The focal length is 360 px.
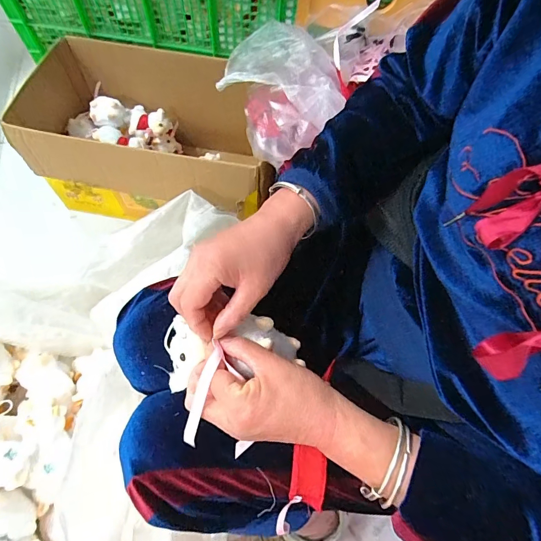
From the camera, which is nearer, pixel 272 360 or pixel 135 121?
pixel 272 360

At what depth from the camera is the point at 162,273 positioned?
60.7 cm

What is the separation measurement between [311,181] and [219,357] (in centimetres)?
18.4

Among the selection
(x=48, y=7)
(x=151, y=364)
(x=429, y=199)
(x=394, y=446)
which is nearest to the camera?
(x=394, y=446)

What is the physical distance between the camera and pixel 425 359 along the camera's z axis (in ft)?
1.08

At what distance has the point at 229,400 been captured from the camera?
0.957 ft

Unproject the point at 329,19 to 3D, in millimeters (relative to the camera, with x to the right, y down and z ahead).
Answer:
(102, -437, 630)

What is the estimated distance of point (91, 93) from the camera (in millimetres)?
864

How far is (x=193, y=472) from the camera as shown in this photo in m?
0.33

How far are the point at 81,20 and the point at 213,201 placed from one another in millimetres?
503

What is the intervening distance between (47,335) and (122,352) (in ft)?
1.08

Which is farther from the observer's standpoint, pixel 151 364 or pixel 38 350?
pixel 38 350

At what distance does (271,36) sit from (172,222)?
36.3cm

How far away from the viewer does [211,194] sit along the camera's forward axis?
736 mm

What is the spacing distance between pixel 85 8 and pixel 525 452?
1.03 meters

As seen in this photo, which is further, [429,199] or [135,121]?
[135,121]

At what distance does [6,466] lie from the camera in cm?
52.7

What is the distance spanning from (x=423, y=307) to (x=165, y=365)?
10.36 inches

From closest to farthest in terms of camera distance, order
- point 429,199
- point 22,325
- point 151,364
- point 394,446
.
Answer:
point 394,446, point 429,199, point 151,364, point 22,325

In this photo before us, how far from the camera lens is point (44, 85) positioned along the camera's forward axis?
800mm

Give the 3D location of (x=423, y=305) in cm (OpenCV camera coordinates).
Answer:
(13.9, 3.2, 33.5)

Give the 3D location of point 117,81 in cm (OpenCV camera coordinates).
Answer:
(-37.4, -45.8, 86.1)

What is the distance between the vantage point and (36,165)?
755 mm
